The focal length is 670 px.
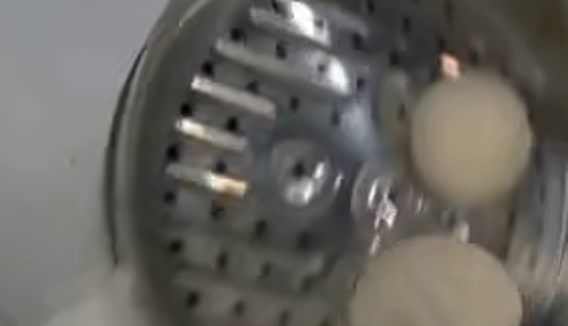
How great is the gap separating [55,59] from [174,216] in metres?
0.185

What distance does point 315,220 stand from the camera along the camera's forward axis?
37.6cm

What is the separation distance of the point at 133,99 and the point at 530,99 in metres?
0.245

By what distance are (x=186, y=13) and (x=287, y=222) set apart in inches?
4.74

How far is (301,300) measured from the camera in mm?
372

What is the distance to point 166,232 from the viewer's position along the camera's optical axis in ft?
1.152

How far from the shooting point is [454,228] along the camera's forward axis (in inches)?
15.67

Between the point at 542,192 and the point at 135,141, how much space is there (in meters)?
0.259

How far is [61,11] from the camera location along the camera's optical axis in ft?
1.582

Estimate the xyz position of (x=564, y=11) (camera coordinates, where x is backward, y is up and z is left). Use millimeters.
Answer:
(-368, 89, -163)

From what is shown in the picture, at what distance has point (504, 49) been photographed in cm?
41.1

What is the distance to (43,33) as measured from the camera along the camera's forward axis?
1.569ft

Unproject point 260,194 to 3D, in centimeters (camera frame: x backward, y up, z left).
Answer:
(-36.7, -1.7, 1.1)

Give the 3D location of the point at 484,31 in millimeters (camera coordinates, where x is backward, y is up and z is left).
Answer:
(-407, 83, -126)

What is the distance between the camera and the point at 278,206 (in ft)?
1.212

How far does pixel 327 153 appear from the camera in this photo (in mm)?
378

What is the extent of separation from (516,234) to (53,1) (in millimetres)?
343

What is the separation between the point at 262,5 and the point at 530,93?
0.180 m
